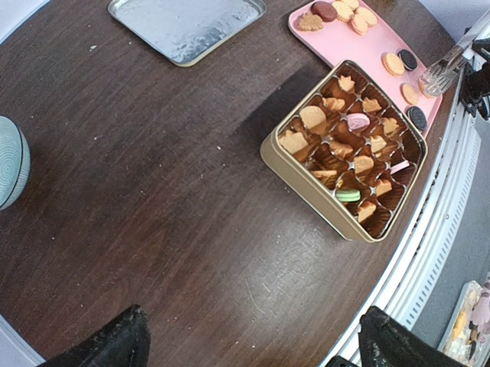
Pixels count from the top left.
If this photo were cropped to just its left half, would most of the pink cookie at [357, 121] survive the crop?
no
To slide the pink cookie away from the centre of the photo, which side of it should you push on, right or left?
left
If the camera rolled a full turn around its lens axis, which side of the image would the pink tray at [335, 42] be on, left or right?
right
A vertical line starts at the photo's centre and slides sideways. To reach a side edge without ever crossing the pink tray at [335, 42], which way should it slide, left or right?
left
